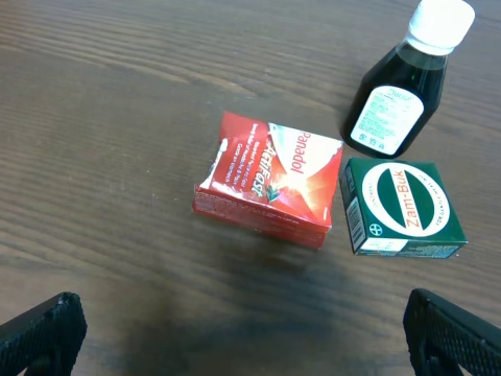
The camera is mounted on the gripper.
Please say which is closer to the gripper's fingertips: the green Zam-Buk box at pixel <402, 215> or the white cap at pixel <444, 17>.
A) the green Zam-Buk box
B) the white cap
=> A
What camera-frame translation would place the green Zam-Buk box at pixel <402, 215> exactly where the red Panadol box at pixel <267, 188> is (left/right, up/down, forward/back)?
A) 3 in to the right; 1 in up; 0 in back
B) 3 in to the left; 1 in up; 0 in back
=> B
